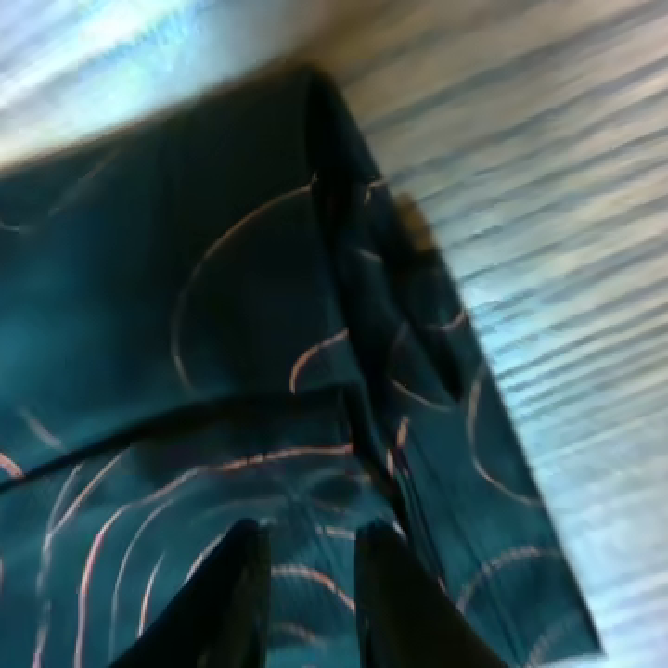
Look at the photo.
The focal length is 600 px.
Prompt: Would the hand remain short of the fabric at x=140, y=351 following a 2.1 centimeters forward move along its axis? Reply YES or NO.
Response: YES

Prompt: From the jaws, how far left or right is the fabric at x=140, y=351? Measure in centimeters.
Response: 3.3 centimeters to the left to line up with the fabric at x=140, y=351.

